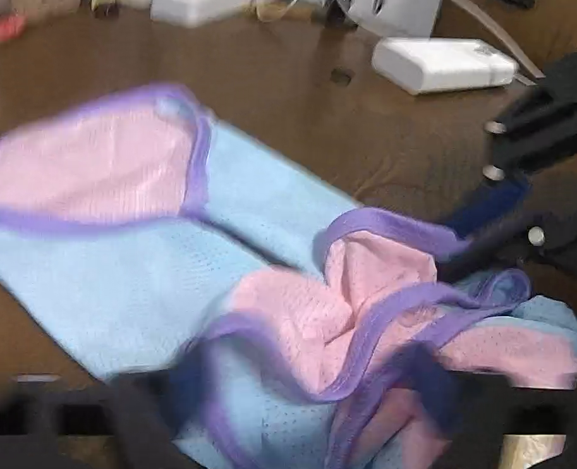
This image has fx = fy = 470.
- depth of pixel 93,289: 204 mm
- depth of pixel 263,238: 240 mm
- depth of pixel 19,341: 183 mm
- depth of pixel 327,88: 397 mm
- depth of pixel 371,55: 470 mm
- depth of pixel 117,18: 484 mm
